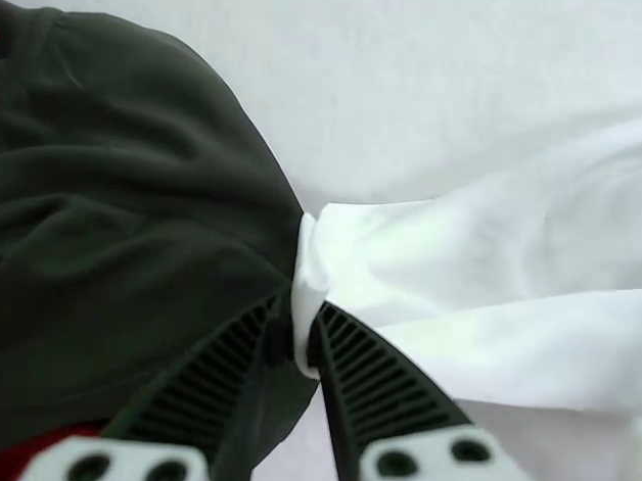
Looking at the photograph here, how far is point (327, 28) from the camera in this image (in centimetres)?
19.6

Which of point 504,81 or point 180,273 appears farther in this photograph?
point 504,81

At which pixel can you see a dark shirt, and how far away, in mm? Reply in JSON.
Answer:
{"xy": [107, 230], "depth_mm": 146}

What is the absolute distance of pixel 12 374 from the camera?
13.8 centimetres

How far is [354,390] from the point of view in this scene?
94mm

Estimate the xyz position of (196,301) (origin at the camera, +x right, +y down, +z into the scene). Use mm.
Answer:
(-42, 21, 156)

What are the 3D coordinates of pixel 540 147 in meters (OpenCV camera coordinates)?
(0.092, -0.039, 0.194)

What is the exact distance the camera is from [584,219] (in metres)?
0.183

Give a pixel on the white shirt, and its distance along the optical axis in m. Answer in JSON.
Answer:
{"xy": [475, 271], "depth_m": 0.179}

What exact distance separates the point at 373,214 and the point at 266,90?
71 mm

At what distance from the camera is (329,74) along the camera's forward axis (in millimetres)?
196

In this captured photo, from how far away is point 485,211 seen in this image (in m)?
0.180

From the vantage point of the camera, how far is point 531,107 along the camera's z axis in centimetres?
19.4

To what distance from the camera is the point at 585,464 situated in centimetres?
19.5

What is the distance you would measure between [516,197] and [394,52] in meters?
0.079

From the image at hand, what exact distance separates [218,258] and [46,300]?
5.2 cm

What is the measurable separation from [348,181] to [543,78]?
92mm

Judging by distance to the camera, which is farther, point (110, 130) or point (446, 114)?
point (446, 114)

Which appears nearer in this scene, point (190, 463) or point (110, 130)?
point (190, 463)
